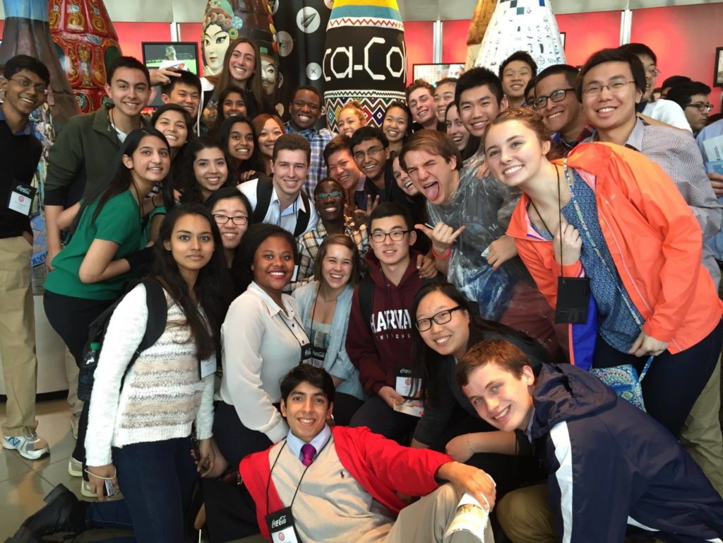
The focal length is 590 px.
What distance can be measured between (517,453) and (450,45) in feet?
28.8

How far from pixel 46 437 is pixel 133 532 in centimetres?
131

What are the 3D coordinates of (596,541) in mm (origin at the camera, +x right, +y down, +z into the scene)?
(685, 784, 1721)

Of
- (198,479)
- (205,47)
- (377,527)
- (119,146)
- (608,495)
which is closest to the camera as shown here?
(608,495)

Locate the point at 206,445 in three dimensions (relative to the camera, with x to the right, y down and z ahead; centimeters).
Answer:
(-68, 76, 261)

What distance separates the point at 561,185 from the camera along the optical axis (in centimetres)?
204

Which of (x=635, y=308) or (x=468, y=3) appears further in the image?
(x=468, y=3)

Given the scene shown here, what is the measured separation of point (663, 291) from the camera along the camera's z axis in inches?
74.2

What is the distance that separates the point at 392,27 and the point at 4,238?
322 cm

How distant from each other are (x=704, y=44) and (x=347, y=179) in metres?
7.93

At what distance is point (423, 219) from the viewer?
10.7ft

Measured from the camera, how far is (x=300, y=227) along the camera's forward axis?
11.2ft

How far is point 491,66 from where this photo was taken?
406 centimetres

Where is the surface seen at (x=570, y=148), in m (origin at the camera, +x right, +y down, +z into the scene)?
(1.02, -0.60, 2.90)

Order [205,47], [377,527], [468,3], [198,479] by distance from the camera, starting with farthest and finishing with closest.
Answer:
1. [468,3]
2. [205,47]
3. [198,479]
4. [377,527]

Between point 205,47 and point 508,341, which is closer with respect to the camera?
point 508,341

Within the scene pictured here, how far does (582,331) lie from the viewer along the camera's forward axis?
210cm

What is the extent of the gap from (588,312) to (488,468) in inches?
29.3

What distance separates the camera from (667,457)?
5.88 feet

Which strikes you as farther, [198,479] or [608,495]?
[198,479]

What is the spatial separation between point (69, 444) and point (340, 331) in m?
1.78

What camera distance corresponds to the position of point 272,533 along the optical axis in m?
2.17

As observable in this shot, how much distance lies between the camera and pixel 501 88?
2928 millimetres
